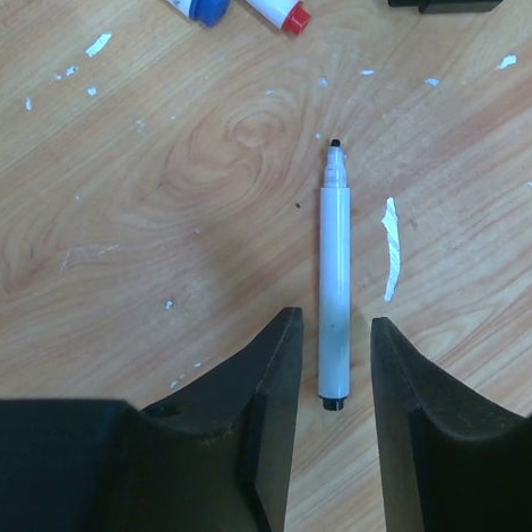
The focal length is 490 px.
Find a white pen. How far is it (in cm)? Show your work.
Pixel: (335, 260)
Endpoints: (334, 139), (334, 410)
Size in pixels = 410 - 139 = 271 px
Actual size ≈ 8.4 cm
Depth = focal length * actual size / size in pixels = 490 * 8.4 / 271 = 15.2 cm
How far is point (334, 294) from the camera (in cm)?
15.3
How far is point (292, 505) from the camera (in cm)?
16.8
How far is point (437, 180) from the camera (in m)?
0.159
